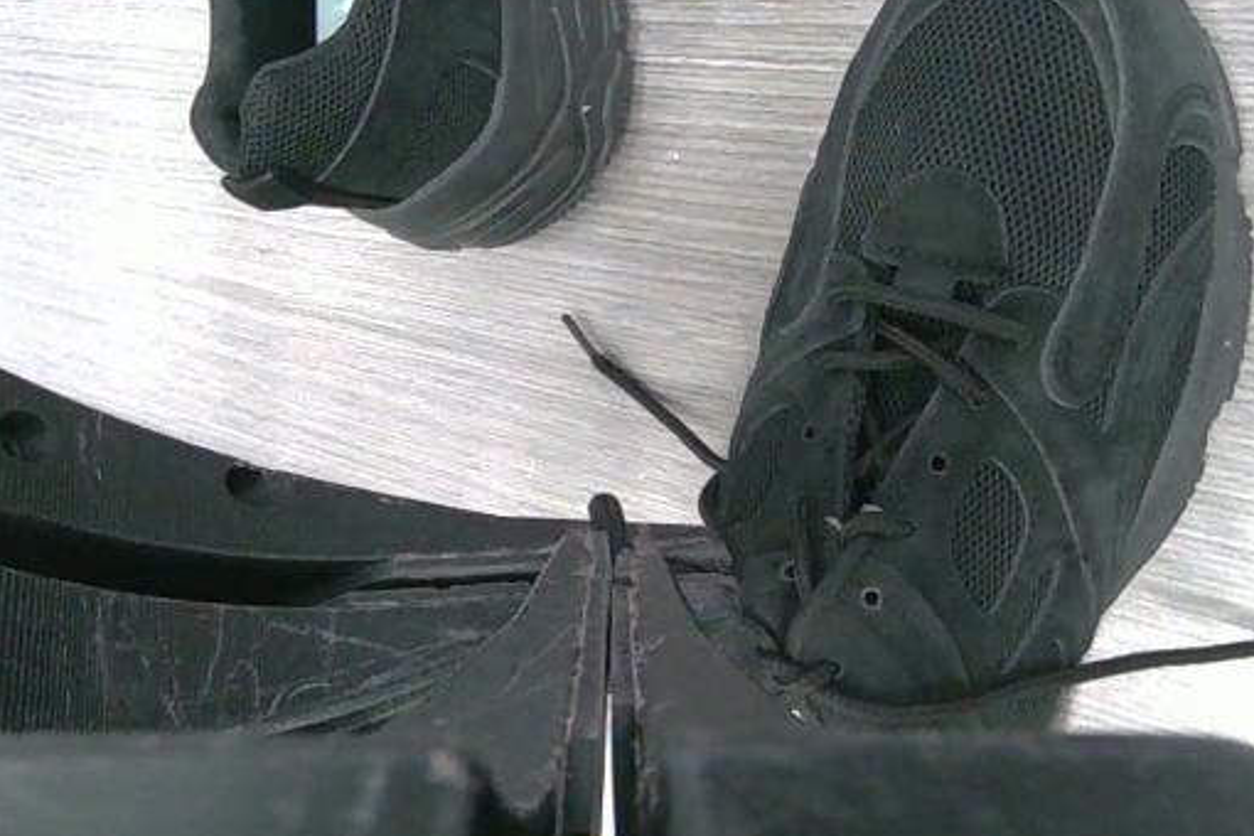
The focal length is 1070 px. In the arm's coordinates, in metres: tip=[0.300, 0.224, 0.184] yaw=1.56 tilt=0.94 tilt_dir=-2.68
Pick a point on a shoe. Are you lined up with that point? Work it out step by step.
Shoe: pixel (433, 121)
Where the gripper would land if it went straight down: (826, 499)
Error right in the image ≈ -0.113 m
Error up in the image ≈ 0.091 m
Image right, in the arm's axes = (cos(yaw), sin(yaw)) = (cos(1.56), sin(1.56)) = (0.011, 1.000)
Image up, in the arm's axes = (-sin(yaw), cos(yaw)) = (-1.000, 0.011)
Move = error right · image right + error up · image up = -0.113 · (0.011, 1.000) + 0.091 · (-1.000, 0.011) = (-0.092, -0.112) m
Target = tip + move = (0.300, 0.224) + (-0.092, -0.112) = (0.208, 0.112) m
Length of the move = √((-0.092)² + (-0.112)²) = 0.145 m
Lined up (within 0.02 m)? 0.145 ≥ 0.02, so no
